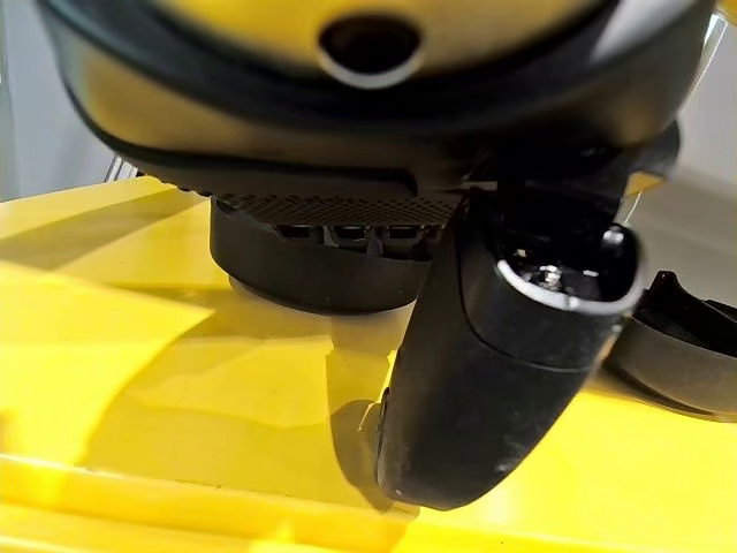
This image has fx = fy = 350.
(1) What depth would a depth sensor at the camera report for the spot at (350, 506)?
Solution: 0.103 m
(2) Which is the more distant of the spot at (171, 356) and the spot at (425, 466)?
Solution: the spot at (171, 356)
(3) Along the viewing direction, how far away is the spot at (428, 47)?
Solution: 0.043 m
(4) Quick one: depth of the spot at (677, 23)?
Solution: 0.043 m
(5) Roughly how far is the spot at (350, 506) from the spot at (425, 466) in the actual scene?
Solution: 0.040 m
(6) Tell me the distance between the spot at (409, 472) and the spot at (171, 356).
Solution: 0.094 m
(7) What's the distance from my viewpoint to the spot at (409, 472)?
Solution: 0.080 m
